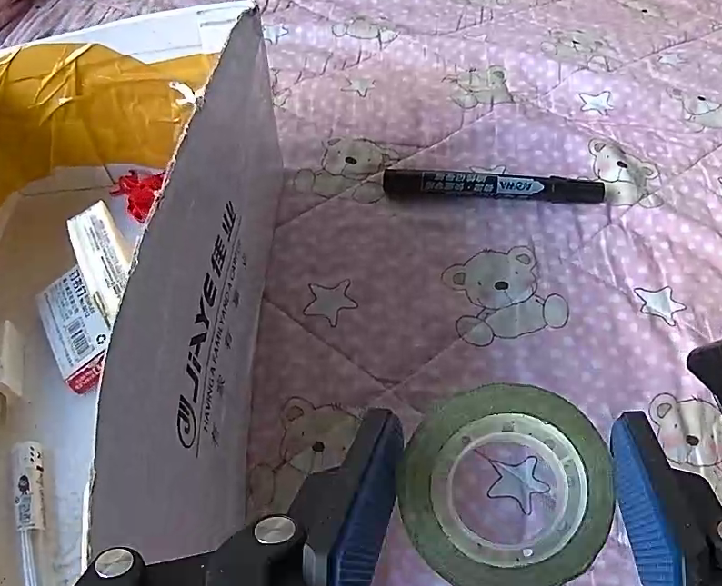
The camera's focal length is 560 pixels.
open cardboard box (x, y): <197, 318>
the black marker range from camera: 31.7 centimetres
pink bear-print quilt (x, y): <688, 73>
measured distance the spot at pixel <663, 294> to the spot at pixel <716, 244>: 5.8 centimetres
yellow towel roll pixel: no yellow towel roll in view
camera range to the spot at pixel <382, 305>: 28.6 centimetres
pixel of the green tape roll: <506, 577>
